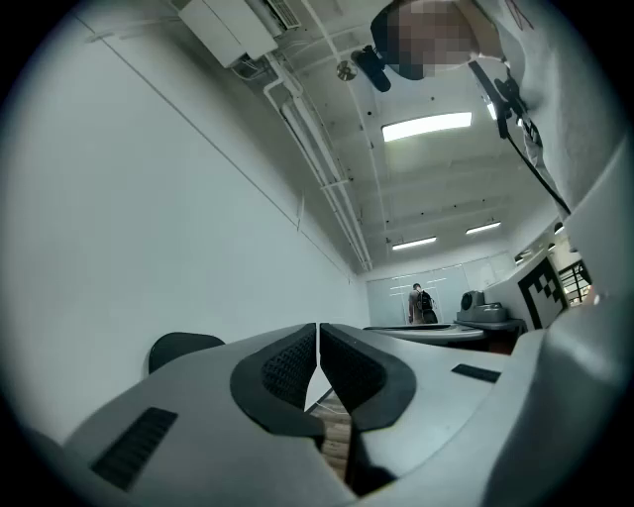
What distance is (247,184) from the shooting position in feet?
3.54

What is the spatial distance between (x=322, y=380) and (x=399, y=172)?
386.3 centimetres

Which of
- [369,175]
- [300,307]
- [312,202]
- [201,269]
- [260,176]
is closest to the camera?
[201,269]

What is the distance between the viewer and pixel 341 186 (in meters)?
1.89

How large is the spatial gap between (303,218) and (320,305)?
1.19m

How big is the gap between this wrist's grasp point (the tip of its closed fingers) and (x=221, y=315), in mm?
894

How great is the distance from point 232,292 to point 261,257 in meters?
0.36

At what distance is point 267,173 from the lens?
135.0 centimetres

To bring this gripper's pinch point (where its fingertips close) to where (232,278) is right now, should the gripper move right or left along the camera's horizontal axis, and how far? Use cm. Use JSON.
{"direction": "left", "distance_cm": 53.8}

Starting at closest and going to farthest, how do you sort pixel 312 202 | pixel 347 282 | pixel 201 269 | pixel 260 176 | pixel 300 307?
1. pixel 201 269
2. pixel 260 176
3. pixel 300 307
4. pixel 312 202
5. pixel 347 282

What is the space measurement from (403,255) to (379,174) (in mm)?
2910

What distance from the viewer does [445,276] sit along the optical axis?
3705mm

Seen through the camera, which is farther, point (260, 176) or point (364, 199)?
point (364, 199)

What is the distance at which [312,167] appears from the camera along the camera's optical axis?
1.65 meters

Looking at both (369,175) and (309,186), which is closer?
(309,186)

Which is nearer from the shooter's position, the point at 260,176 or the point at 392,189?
the point at 260,176

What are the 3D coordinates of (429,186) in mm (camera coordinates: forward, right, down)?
(2851, 2638, -1558)

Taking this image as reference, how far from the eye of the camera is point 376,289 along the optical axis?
455.0 centimetres

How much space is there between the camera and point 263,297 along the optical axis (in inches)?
42.18

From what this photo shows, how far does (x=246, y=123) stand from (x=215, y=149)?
597mm

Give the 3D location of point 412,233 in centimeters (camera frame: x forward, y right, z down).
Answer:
(419.5, 299.4, -61.9)

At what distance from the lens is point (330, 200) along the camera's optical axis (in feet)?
6.91

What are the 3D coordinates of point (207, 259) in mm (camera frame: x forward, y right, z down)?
(725, -609, 39)

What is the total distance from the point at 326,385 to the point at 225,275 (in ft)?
6.52

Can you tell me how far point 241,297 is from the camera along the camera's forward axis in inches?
35.22

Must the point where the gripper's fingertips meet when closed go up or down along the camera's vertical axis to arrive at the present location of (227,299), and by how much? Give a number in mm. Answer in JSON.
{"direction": "down", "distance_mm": 227}

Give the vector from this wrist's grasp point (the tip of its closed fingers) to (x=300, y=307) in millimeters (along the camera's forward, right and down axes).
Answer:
(1407, -179, 524)
